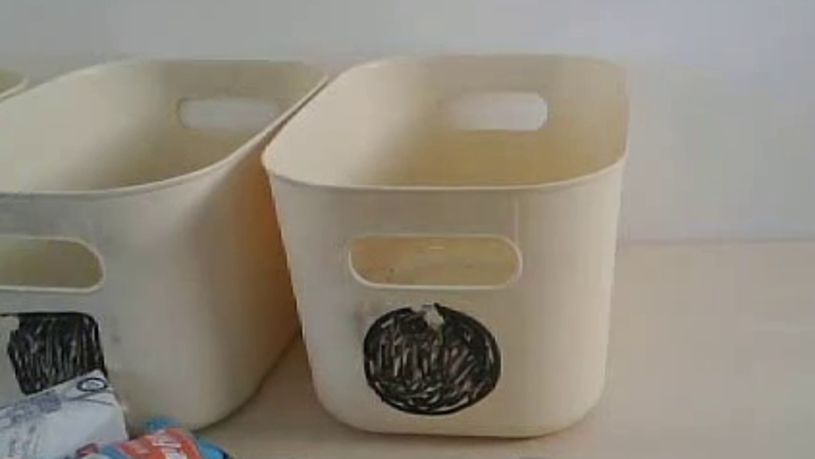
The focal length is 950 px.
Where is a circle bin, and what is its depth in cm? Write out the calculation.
Position in the image: (422, 328)
Opposite edges: (286, 246), (615, 246)
Size in the image = 615 - 286 = 329 px
Physical size ≈ 15.7 cm
Depth = focal length × physical size / size in the image = 950 × 15.7 / 329 = 45.3 cm
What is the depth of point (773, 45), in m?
0.62
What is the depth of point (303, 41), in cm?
63.6
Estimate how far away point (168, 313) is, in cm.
46.0
